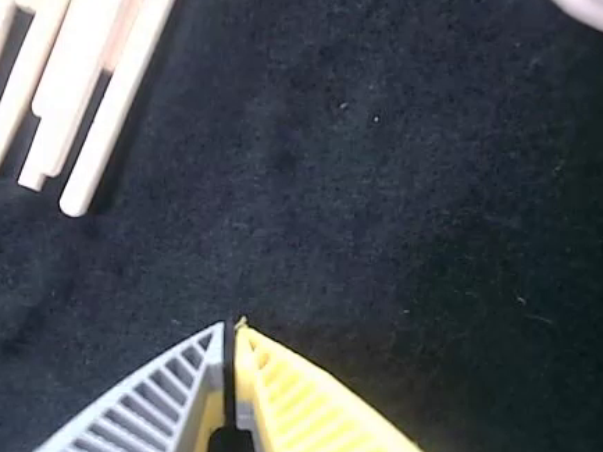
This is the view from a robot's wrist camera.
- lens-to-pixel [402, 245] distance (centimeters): 14.2
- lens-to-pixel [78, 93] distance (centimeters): 15.6
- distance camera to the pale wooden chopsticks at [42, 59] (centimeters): 15.8
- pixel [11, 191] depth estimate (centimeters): 16.1
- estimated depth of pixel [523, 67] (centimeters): 14.9
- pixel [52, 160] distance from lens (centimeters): 15.7
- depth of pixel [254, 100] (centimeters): 15.7
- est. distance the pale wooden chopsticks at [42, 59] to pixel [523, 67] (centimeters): 11.6
